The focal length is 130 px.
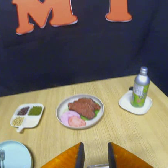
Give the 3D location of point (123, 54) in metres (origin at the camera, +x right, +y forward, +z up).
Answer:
(0.218, 0.669, 0.195)

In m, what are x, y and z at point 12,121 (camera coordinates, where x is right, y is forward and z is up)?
(-0.359, 0.518, -0.197)

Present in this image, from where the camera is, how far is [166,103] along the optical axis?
489 mm

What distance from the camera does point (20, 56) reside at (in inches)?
25.14

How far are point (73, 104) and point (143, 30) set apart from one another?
58.0 cm

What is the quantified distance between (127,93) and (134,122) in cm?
20.3

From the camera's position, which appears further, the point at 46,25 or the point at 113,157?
the point at 46,25

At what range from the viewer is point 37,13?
0.50m

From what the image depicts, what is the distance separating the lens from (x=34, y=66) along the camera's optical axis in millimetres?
683

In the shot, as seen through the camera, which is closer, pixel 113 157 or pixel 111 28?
pixel 113 157

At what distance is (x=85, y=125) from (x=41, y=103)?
29.9cm

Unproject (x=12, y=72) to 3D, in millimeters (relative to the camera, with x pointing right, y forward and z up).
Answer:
(-446, 694, 90)

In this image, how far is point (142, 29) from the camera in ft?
1.89

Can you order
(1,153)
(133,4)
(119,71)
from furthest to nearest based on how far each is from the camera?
(119,71) > (133,4) > (1,153)

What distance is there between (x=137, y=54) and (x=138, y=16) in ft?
0.84

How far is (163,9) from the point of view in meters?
0.47

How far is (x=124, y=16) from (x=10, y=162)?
894 mm

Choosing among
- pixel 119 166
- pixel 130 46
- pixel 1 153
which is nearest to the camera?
pixel 119 166

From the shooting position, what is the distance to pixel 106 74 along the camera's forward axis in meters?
0.75

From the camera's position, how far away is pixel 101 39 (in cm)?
61.2

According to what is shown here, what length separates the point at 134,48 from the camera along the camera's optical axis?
25.32 inches

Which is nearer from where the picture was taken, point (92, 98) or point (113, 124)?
point (113, 124)

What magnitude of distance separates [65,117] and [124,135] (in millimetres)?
250
